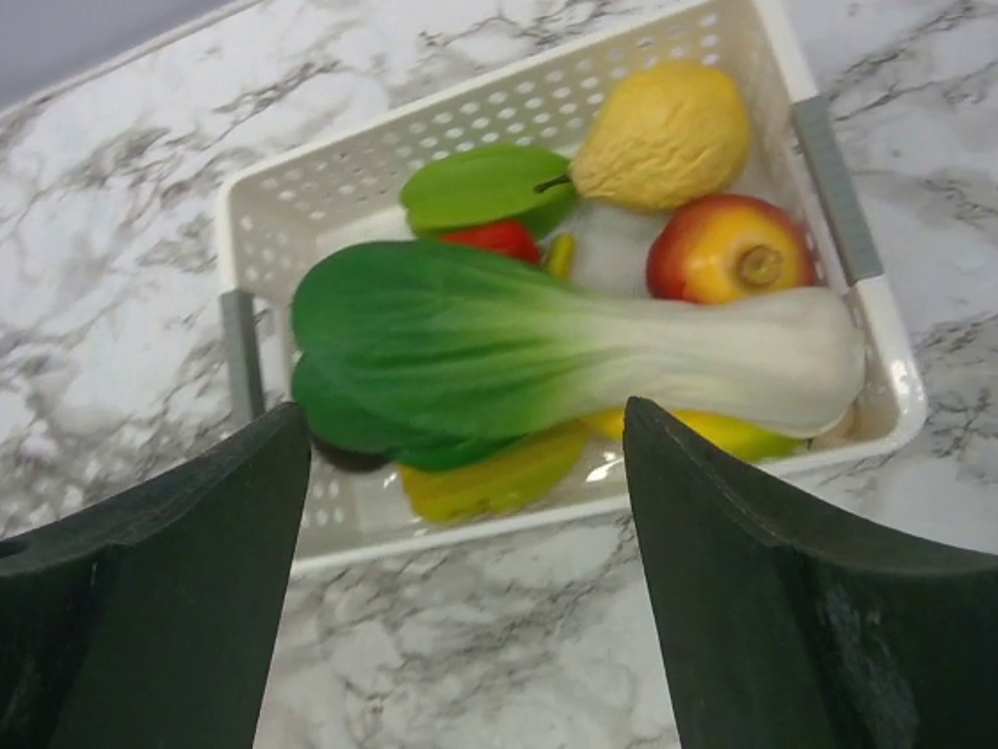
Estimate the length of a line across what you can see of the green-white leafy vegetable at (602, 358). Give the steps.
Physical size ≈ 23.4 cm
Edge pixels: (292, 320), (857, 390)
Size in pixels = √((857 - 292)² + (390 - 320)²) = 569 px
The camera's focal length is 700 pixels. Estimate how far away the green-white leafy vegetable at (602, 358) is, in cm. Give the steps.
Depth = focal length × physical size / size in pixels = 700 × 23.4 / 569 = 28.8 cm
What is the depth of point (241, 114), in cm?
49.0
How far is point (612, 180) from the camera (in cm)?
33.1
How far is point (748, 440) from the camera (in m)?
0.287
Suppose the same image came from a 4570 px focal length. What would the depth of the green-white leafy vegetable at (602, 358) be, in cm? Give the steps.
Depth = focal length × physical size / size in pixels = 4570 × 23.4 / 569 = 187.9 cm
